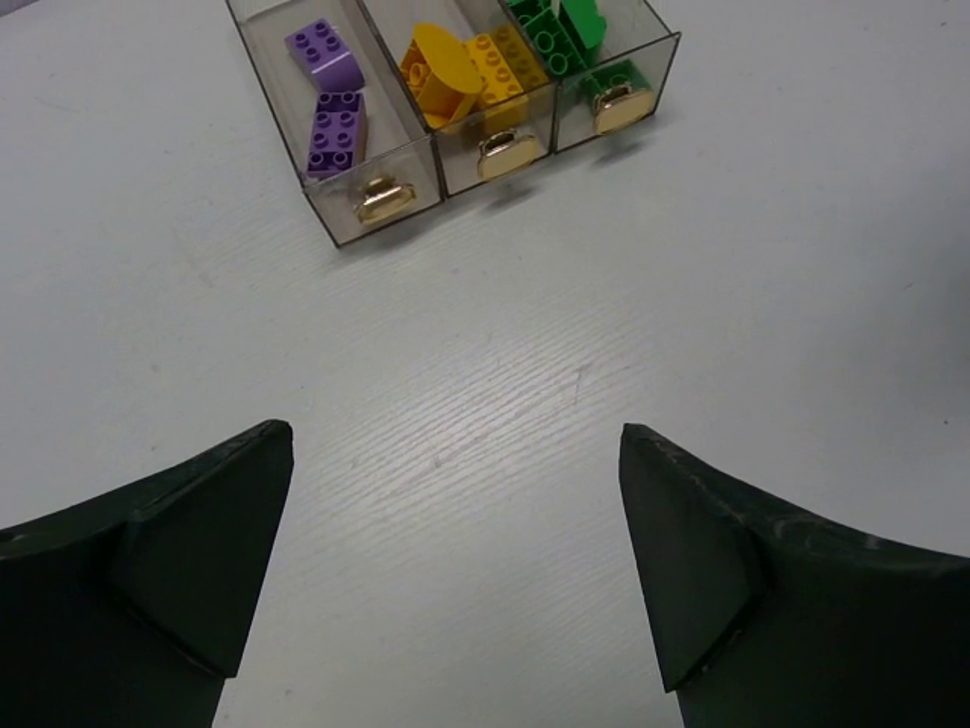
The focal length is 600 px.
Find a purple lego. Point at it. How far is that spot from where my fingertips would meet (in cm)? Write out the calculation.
Where the fingertips would meet: pixel (452, 436), depth ~ 14.9 cm
Purple lego: pixel (319, 49), depth ~ 41.5 cm
Forward = object depth - fingertip depth = 41.5 - 14.9 = 26.6 cm
Right of the fingertips ~ -10.3 cm
Down from the fingertips ~ -24.2 cm
Total distance = sqrt(forward**2 + right**2 + down**2) = sqrt(26.6**2 + (-10.3)**2 + (-24.2)**2) = 37.4 cm
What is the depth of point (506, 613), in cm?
31.5
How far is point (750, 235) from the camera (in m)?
0.372
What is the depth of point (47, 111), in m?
0.446
